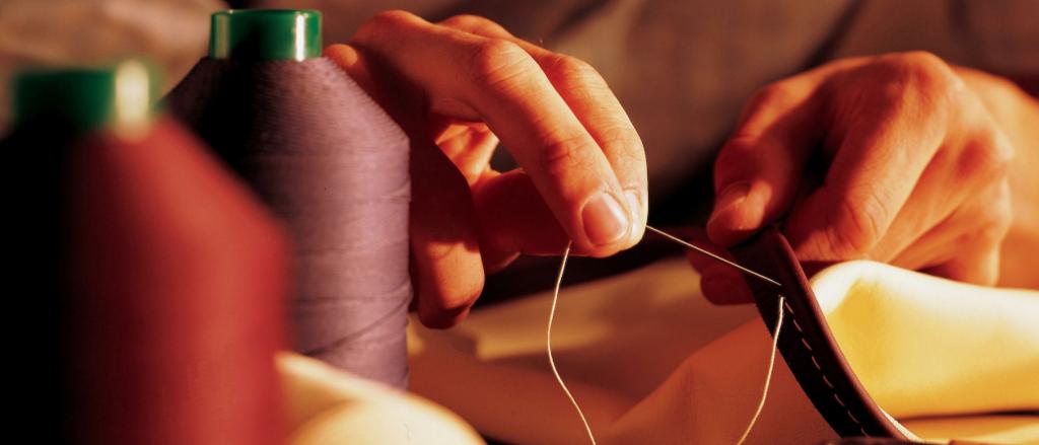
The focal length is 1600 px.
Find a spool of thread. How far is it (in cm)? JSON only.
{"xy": [314, 180], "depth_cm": 51.1}
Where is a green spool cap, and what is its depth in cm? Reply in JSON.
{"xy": [87, 95], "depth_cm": 38.6}
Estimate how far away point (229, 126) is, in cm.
51.3
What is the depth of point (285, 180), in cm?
50.8
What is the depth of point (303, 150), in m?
0.509
